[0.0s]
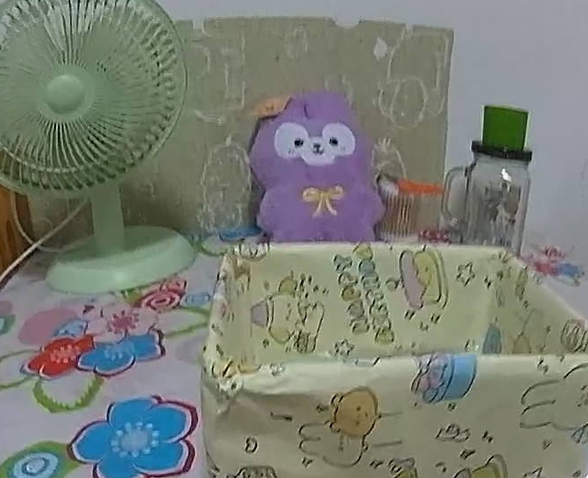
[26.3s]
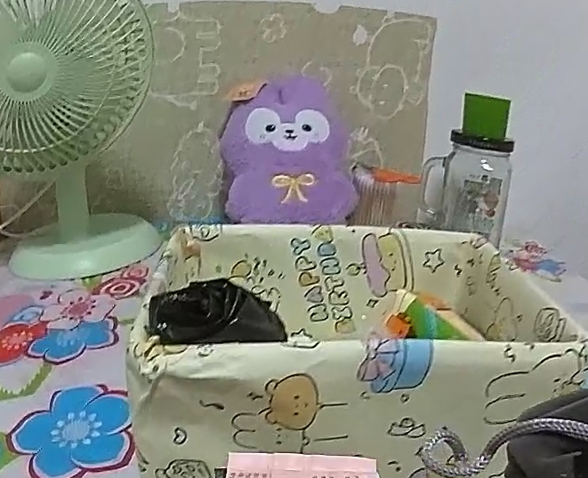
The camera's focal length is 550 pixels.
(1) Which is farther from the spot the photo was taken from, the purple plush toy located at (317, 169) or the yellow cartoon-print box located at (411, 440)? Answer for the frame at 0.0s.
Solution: The purple plush toy
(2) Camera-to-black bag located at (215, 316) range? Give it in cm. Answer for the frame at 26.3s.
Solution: 19.8 cm
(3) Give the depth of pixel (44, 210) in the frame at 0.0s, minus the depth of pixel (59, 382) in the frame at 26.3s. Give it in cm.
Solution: 35.7 cm
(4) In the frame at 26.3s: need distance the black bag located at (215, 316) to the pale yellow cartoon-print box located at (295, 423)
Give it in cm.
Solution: 5.1 cm
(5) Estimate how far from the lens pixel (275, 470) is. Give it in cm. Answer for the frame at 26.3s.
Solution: 12.8 cm
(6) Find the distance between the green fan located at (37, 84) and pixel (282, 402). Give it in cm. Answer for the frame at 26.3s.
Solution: 36.9 cm
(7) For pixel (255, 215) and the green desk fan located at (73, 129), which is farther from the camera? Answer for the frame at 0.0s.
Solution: Pixel (255, 215)
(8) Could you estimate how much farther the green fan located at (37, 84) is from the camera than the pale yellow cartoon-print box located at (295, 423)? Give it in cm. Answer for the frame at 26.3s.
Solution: 22.3 cm
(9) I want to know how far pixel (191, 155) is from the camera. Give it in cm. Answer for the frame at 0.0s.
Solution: 70.4 cm
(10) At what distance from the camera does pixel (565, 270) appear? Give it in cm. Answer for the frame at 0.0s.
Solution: 62.3 cm
